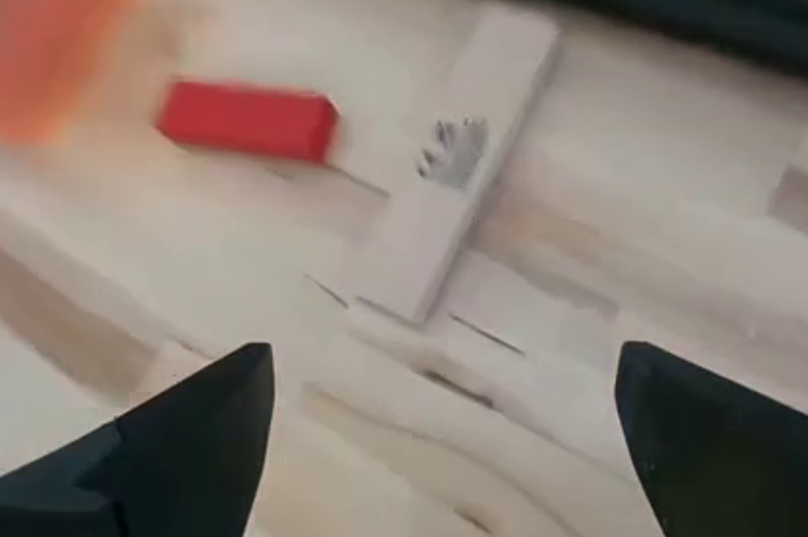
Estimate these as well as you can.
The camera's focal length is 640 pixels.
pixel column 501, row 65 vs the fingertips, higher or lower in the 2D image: higher
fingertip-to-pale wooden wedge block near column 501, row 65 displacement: 3.2 centimeters right / 4.1 centimeters up / 15.7 centimeters forward
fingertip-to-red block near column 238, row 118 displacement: 7.3 centimeters left / 1.9 centimeters up / 17.2 centimeters forward
